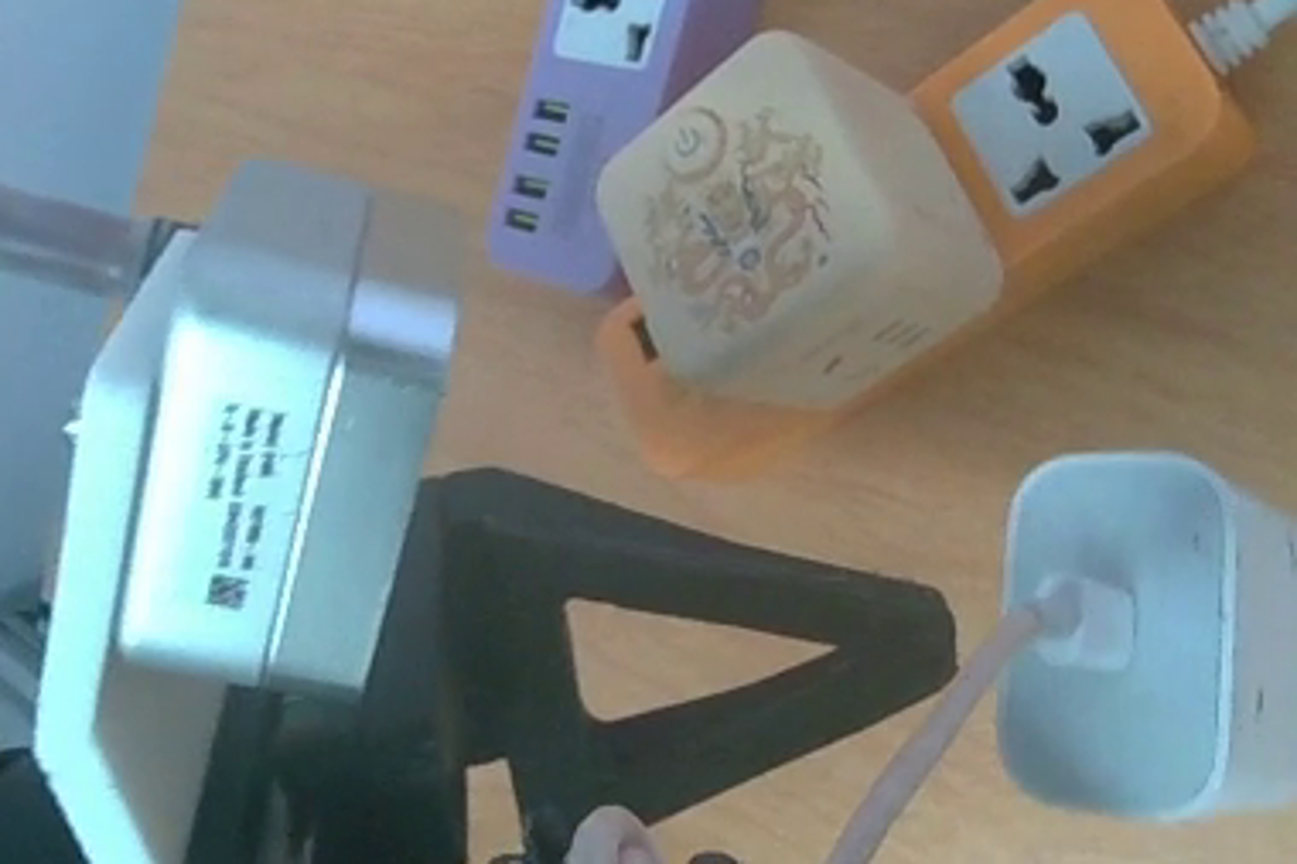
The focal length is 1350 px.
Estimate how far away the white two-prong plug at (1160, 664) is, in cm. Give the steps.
Physical size ≈ 4.2 cm
Opposite edges: (1153, 818), (1170, 456)
Size in the image = √((1170 - 1153)² + (818 - 456)²) = 362 px
Distance = focal length × physical size / size in the image = 1350 × 4.2 / 362 = 15.7 cm
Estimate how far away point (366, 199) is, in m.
0.137
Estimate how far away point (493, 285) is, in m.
0.423
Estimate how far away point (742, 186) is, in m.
0.261
